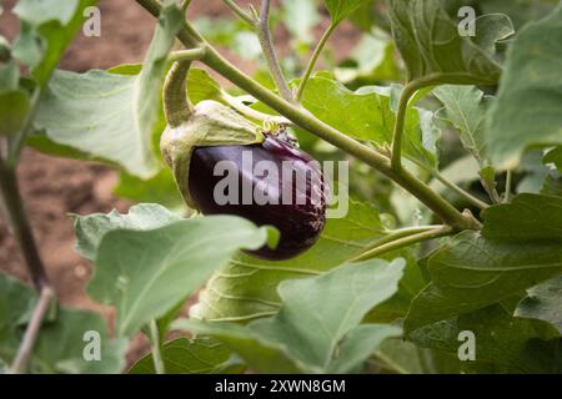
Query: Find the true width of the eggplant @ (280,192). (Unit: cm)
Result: The width of the eggplant @ (280,192) is 7.9 cm.
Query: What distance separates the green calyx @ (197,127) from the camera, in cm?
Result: The picture puts the green calyx @ (197,127) at a depth of 86.4 cm.
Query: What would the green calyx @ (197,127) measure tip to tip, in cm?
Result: Measured along its longest side, the green calyx @ (197,127) is about 9.4 cm.
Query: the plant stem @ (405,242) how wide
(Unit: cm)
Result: The plant stem @ (405,242) measures 0.6 cm across.
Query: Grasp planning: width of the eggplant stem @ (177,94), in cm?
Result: The real-world width of the eggplant stem @ (177,94) is close to 1.4 cm.
